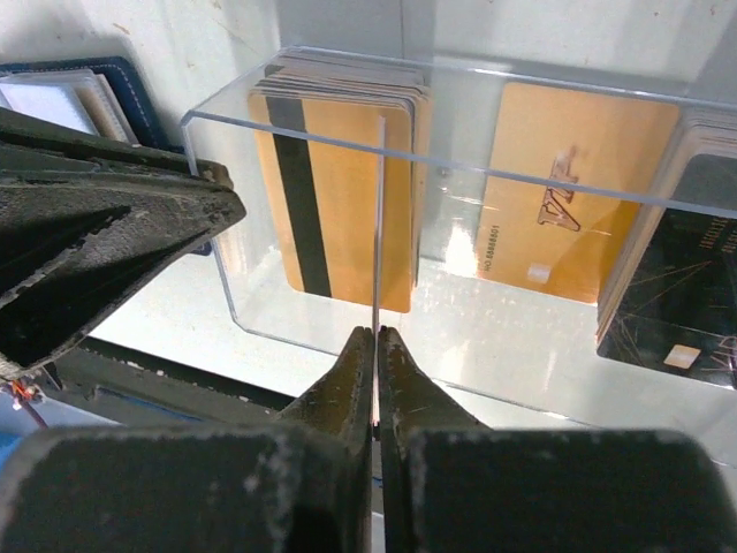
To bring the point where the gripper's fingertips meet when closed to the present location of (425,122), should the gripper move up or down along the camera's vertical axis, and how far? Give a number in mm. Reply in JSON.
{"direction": "up", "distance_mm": 69}

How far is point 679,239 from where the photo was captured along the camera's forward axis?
146 millimetres

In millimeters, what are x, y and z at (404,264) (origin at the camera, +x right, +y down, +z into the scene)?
(14, -4, 185)

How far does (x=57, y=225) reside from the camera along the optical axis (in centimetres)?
13.5

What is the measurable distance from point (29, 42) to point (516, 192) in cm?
22.3

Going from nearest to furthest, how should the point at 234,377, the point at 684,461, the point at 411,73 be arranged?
the point at 684,461
the point at 411,73
the point at 234,377

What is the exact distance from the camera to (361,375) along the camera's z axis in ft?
0.336

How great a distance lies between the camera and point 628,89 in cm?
15.4

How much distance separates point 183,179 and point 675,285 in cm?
15.8

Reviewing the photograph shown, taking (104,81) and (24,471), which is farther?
(104,81)

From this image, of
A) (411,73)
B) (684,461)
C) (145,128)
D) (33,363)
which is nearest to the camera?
(684,461)

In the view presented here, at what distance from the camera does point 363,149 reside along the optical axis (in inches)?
5.90

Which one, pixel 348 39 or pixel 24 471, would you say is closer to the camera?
pixel 24 471

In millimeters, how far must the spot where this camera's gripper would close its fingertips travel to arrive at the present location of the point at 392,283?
46

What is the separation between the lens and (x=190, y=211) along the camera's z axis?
154 millimetres

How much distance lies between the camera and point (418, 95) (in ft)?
0.504

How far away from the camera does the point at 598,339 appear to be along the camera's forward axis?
0.187 meters

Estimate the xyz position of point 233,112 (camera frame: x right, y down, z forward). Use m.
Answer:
(-0.039, -0.047, 0.144)

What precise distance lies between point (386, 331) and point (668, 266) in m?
0.093

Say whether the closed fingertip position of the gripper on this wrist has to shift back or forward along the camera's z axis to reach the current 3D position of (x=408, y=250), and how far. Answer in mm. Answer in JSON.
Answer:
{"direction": "forward", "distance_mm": 32}

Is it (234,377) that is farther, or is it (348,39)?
(234,377)

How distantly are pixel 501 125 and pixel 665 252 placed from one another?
2.65 inches

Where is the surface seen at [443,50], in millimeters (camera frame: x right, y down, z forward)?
(25, -76, 165)

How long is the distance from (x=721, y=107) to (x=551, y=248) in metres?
0.072

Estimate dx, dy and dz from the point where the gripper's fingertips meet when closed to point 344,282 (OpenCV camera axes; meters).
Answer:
(-0.012, -0.015, 0.051)

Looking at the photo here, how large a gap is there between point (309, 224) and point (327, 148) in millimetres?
36

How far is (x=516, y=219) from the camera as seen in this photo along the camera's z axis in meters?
0.192
